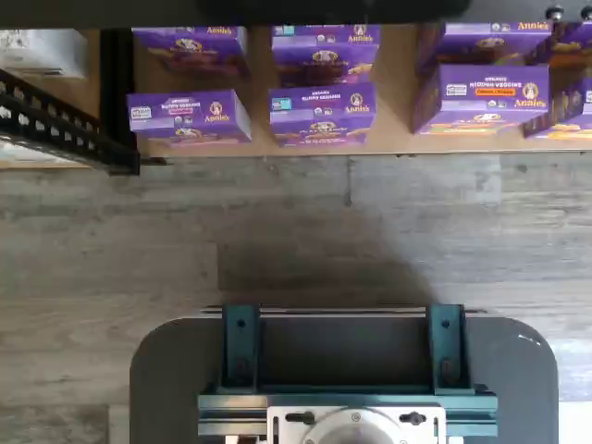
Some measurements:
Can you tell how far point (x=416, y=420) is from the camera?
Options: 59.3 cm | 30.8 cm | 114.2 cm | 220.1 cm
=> 59.3 cm
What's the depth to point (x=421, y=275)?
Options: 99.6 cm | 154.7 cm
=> 99.6 cm
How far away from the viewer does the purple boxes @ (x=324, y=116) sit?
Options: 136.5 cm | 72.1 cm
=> 72.1 cm
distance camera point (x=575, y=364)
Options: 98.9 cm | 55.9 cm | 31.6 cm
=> 98.9 cm
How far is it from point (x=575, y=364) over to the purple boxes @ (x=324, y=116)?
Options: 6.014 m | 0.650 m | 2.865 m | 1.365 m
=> 0.650 m
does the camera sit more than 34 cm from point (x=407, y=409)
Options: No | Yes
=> Yes
